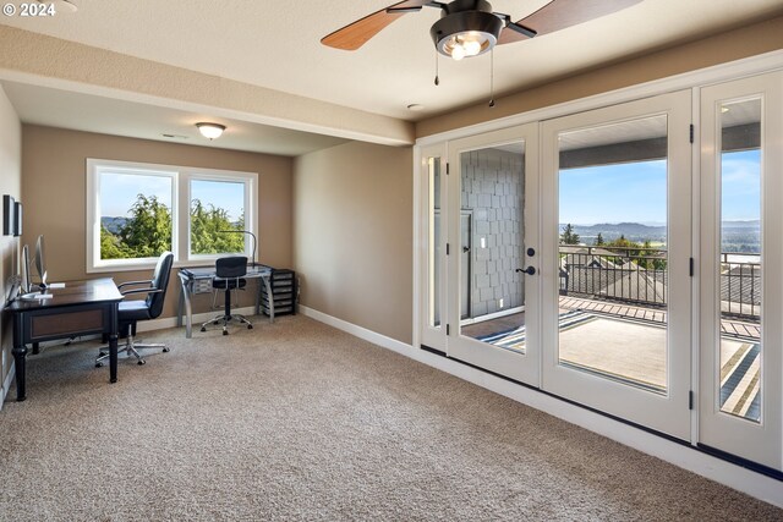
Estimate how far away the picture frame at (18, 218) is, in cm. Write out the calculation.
Opposite edges: (17, 200), (17, 236)
Actual span ≈ 30.8 cm
Span in pixels = 236 − 200 = 36 px
Focal length ≈ 410 px
Depth = focal length × actual span / span in pixels = 410 × 30.8 / 36 = 350.8 cm
